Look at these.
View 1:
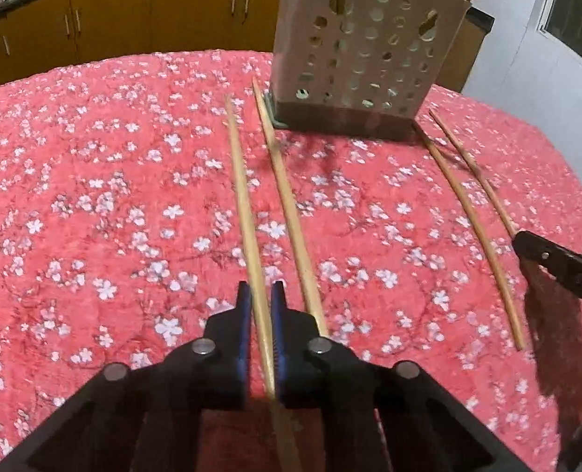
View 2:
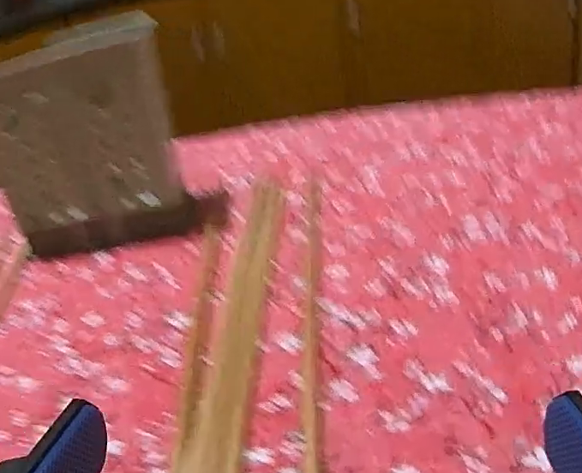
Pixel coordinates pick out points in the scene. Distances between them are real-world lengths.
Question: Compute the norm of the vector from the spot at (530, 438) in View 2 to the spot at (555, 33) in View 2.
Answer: ~1.691 metres

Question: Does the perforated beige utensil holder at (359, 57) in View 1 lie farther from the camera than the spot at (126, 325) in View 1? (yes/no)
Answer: Yes

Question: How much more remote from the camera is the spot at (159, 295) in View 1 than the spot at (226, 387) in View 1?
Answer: ~0.055 metres

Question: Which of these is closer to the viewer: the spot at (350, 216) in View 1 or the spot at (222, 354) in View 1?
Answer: The spot at (222, 354) in View 1

